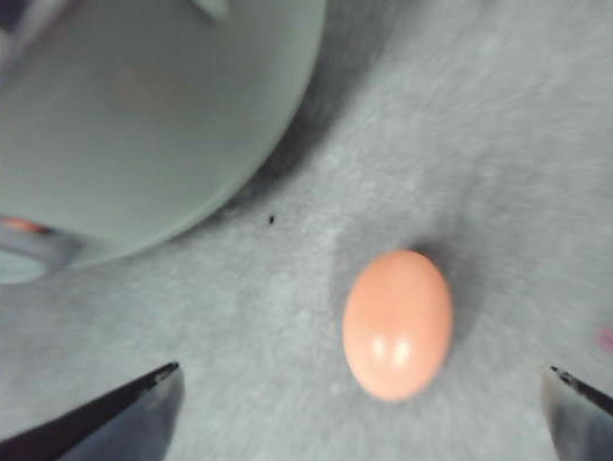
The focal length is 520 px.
[request] What width must the gripper clear to close on the egg? A rough figure will do.
[reply] 0.04m
[request] How far into the scene is the egg, counting from the camera? A rough figure will do.
[reply] 0.20m
